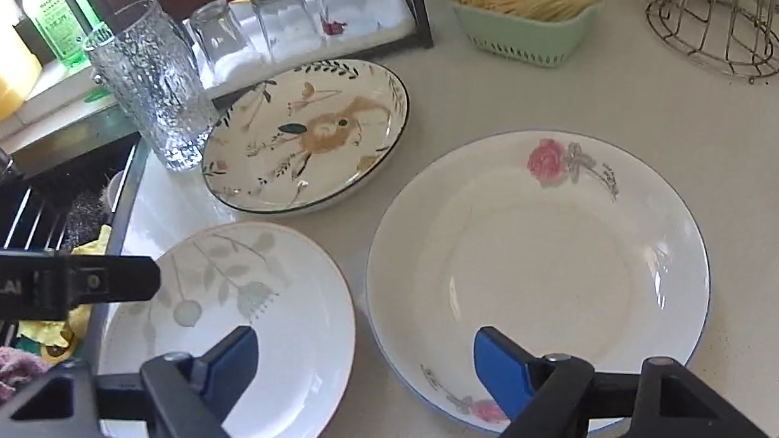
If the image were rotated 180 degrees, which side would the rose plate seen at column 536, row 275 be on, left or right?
left
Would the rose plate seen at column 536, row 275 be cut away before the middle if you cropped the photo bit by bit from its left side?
no
